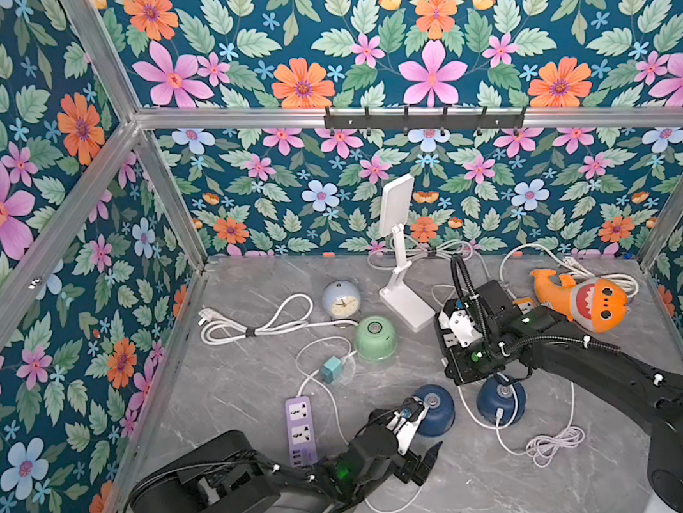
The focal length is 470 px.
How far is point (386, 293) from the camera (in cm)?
112.0
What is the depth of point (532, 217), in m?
1.179
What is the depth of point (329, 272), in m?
1.209
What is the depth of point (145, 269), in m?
1.041
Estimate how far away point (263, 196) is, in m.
1.117
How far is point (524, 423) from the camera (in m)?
0.940
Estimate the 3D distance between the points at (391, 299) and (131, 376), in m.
0.582
